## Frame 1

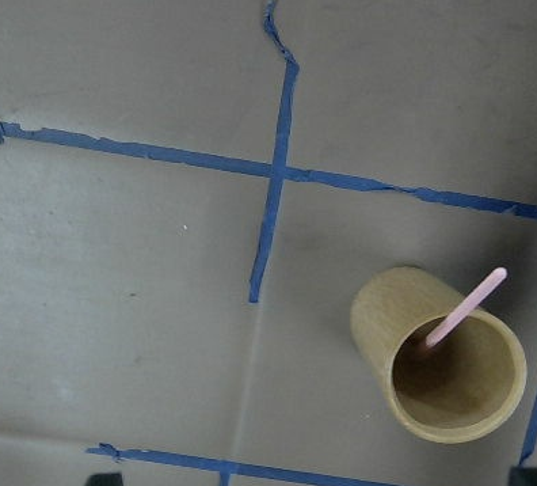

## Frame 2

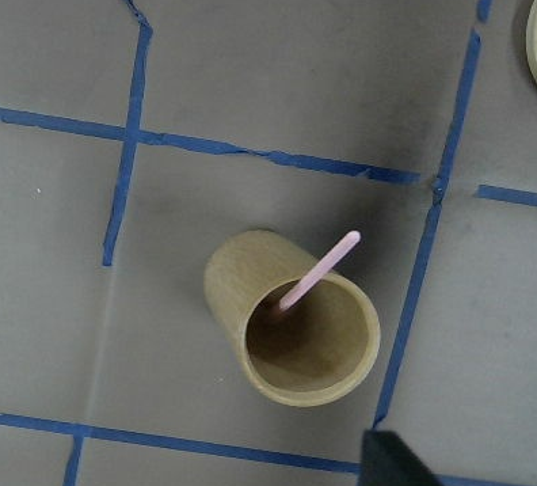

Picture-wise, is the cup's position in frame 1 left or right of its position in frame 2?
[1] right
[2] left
1
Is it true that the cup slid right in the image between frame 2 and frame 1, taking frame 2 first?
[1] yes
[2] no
1
